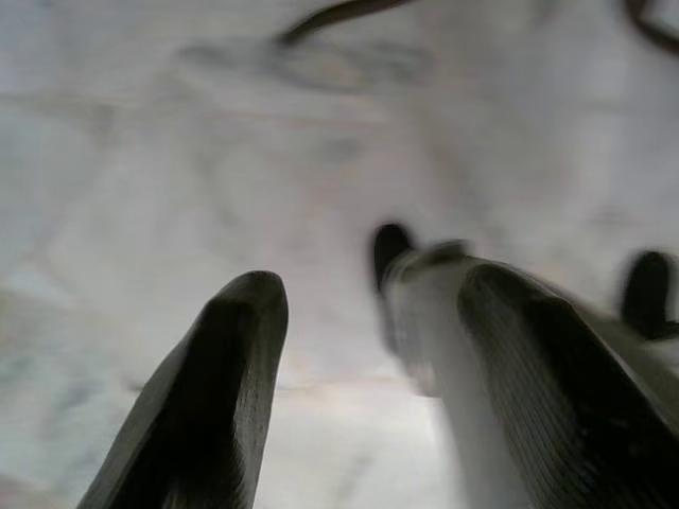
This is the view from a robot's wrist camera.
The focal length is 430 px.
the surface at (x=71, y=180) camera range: 0.72 metres
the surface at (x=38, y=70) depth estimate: 0.71 metres
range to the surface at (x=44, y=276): 0.73 metres
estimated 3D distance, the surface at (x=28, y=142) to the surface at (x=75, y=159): 0.09 metres
